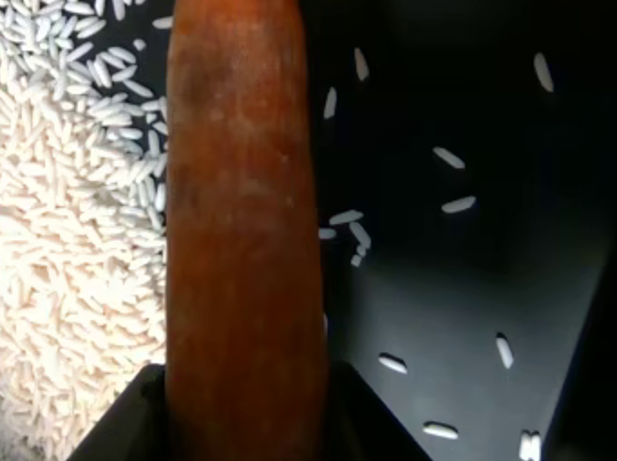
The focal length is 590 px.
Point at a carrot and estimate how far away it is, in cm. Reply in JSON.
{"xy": [246, 337], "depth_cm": 7.6}
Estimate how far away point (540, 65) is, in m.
0.104
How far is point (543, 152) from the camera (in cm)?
10.6
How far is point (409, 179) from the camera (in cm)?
11.4
